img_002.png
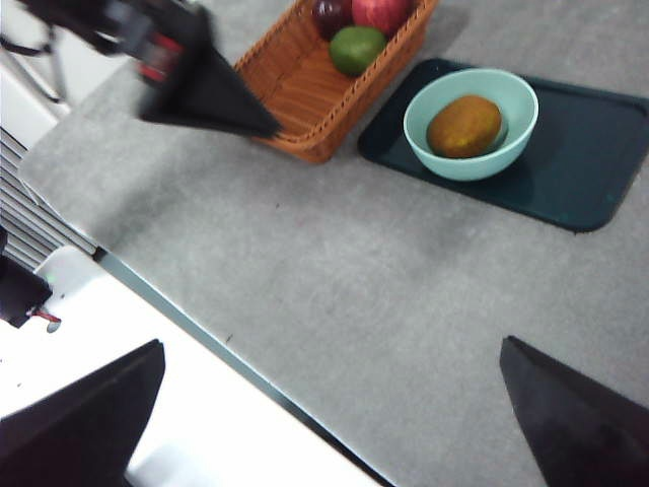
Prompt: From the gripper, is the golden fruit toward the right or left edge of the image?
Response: right

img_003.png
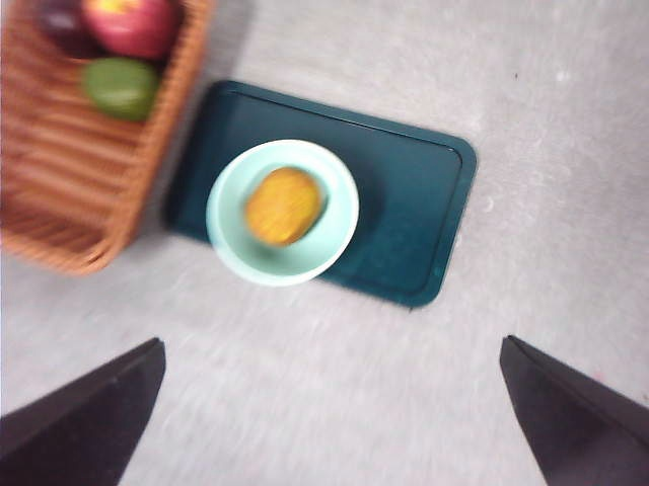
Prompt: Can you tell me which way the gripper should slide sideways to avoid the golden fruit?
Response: right

